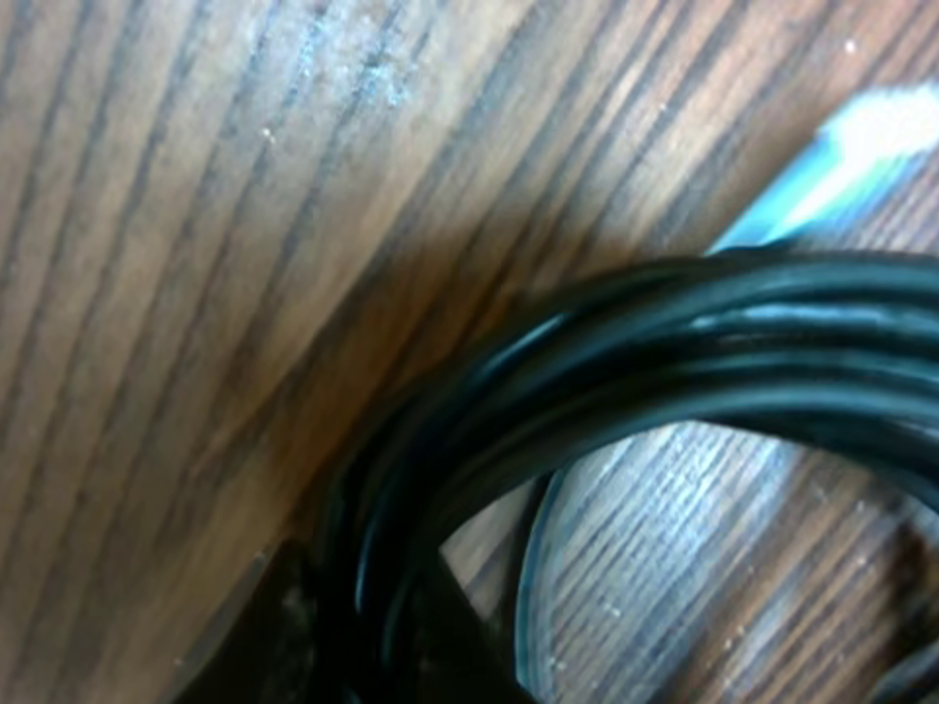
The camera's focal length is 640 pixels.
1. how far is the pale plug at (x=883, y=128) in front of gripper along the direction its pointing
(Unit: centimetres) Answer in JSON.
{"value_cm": 1.7}
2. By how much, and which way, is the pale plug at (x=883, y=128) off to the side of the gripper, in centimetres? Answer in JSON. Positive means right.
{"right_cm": 6.8}
